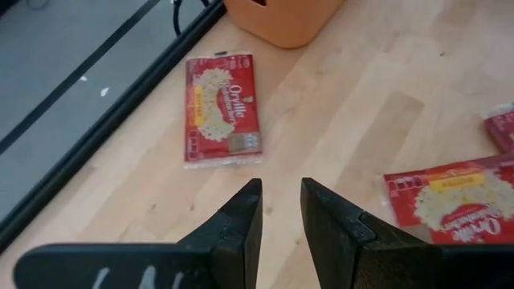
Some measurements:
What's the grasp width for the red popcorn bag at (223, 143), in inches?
Approximately 4 in.

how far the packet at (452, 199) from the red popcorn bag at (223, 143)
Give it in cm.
~28 cm

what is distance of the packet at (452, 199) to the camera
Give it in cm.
Its depth is about 30 cm.

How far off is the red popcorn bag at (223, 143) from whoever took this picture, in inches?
Looks like 14 in.

